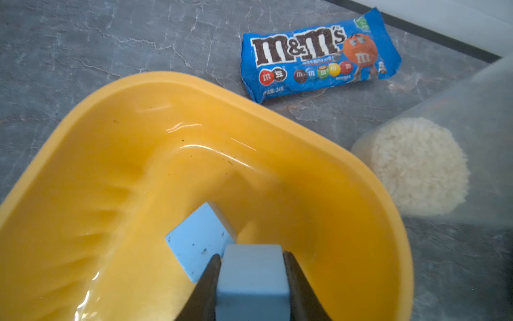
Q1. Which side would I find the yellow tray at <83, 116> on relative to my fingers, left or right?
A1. left

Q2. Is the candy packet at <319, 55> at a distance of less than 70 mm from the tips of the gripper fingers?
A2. nope

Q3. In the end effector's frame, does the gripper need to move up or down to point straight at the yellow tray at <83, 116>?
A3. up

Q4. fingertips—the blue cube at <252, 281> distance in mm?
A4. 19

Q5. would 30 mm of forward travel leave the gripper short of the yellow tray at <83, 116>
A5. nope

